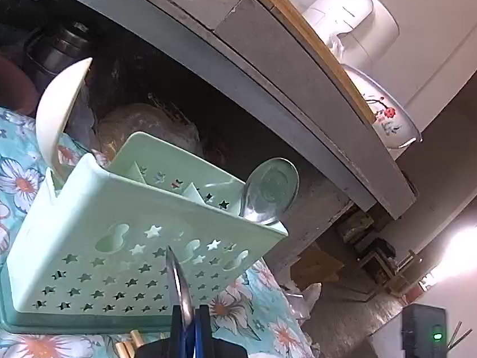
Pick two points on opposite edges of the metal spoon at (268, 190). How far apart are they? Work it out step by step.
Actual span ~ 4.5 cm
Edge pixels: (247, 178), (292, 203)
Span in pixels = sqrt((292 - 247)**2 + (203 - 178)**2) = 51 px
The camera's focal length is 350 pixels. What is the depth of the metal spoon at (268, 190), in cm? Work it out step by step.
Depth = focal length * actual span / span in pixels = 350 * 4.5 / 51 = 30.9 cm
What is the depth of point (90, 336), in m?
0.246
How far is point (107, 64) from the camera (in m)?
0.705
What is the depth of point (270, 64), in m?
0.341
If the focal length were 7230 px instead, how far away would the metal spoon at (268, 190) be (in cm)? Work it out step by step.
Depth = focal length * actual span / span in pixels = 7230 * 4.5 / 51 = 637.9 cm
